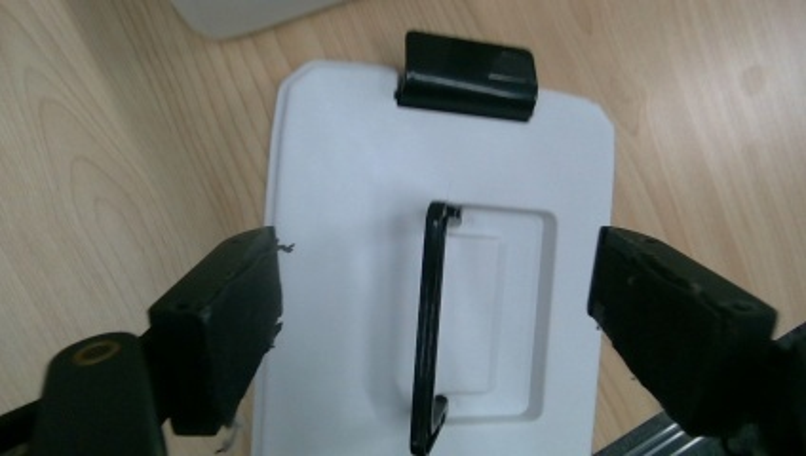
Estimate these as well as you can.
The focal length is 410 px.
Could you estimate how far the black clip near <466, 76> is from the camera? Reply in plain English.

The black clip near <466, 76> is at a depth of 19.0 cm.

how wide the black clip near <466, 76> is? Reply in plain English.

In reality, the black clip near <466, 76> is 3.2 cm wide.

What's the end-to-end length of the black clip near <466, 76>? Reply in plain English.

The object referred to as the black clip near <466, 76> is roughly 6.4 cm long.

